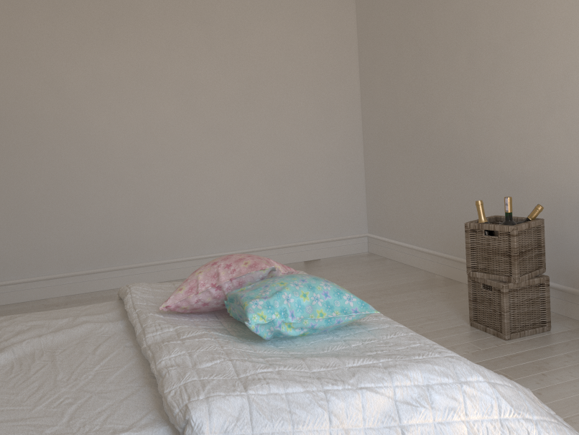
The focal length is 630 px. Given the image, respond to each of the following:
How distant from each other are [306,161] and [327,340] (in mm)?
3423

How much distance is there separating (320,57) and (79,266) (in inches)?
94.0

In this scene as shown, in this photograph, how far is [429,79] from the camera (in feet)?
13.7

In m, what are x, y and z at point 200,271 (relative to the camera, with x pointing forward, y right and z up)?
(1.93, -0.27, -0.16)

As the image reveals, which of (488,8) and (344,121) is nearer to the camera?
(488,8)

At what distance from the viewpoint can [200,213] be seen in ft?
15.5

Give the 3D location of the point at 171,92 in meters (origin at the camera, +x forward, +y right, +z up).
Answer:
(4.55, -0.86, 0.91)

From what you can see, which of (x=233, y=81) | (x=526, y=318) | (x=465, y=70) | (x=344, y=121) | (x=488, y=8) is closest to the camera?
(x=526, y=318)

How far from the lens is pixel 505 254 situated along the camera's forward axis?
300cm

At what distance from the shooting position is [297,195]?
5.00 m

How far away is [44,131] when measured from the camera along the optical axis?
4272 millimetres

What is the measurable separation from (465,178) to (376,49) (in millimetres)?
1407

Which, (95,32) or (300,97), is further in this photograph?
(300,97)

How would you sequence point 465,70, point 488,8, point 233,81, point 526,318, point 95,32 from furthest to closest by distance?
1. point 233,81
2. point 95,32
3. point 465,70
4. point 488,8
5. point 526,318

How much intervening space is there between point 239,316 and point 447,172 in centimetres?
265

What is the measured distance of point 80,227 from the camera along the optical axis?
443 centimetres

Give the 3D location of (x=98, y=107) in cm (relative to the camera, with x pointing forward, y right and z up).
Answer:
(438, -133, 76)

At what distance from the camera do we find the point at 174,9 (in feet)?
14.7

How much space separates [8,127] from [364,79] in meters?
2.64

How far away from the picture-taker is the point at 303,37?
16.0ft

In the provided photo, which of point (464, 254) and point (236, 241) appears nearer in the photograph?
point (464, 254)

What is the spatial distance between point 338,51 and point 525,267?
2.62m

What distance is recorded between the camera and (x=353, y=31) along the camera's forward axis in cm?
502
